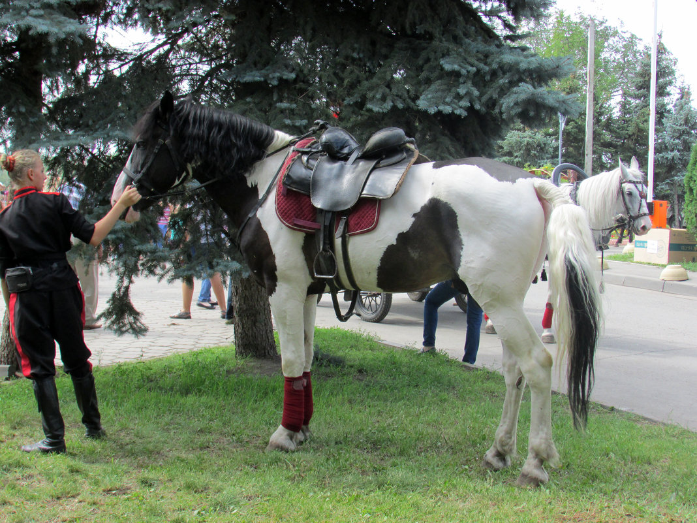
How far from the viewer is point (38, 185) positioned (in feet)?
12.4

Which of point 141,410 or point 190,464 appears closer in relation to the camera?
point 190,464

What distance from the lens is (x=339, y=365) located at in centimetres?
620

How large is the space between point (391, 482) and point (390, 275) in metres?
1.21

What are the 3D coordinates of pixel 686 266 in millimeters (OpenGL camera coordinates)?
(9727, -150, -16797)

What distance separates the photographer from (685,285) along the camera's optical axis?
13.4 metres

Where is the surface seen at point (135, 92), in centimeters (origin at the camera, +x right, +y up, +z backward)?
(-176, 140, -484)

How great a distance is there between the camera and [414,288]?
12.2ft

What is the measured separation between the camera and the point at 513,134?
3356cm

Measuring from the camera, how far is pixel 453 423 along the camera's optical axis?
14.6 feet

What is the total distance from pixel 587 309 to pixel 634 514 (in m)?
1.08

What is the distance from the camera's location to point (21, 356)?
3.73 metres

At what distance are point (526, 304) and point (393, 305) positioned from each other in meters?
2.52

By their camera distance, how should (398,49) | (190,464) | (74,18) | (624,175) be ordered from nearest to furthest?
(190,464) < (74,18) < (398,49) < (624,175)

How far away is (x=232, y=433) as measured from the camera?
4.21m

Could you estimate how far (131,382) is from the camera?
17.7 ft

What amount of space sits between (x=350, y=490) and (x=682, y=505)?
176 cm

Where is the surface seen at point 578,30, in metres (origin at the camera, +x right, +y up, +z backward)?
(16.62, 16.69, -42.22)

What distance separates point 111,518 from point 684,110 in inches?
1444

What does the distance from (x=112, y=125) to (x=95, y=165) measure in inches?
21.7

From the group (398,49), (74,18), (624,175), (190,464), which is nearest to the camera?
(190,464)

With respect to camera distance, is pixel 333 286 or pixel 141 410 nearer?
pixel 333 286

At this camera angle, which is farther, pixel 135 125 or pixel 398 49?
pixel 398 49
